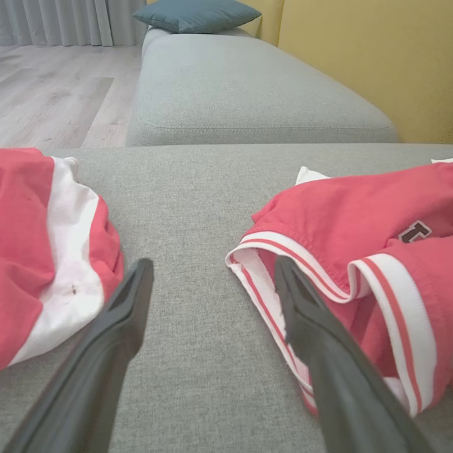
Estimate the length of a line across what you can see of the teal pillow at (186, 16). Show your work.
Actual size ≈ 63.8 cm
Edge pixels: (134, 16), (258, 16)
Size in the image = 258 - 134 = 124 px
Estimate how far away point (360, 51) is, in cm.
80.1
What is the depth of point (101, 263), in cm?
19.7
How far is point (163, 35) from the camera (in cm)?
133.8
